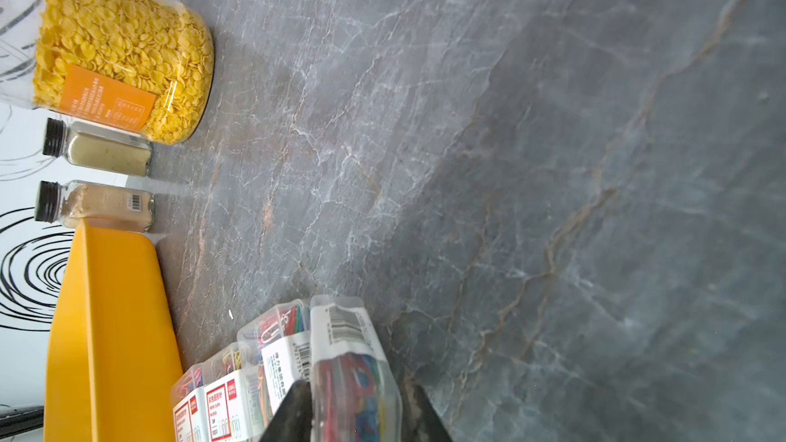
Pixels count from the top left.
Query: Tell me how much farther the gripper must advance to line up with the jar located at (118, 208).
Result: Looks like 0.271 m.
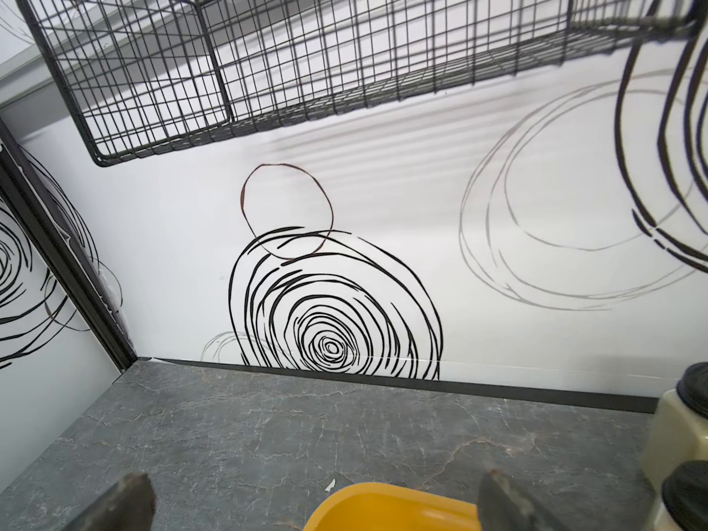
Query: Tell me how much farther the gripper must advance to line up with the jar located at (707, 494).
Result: Looks like 0.046 m.
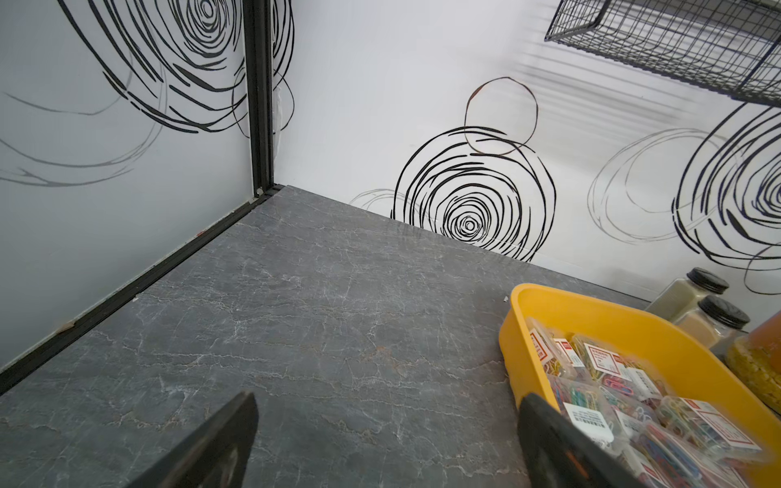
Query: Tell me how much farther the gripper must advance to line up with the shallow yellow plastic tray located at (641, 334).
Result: Looks like 0.207 m.
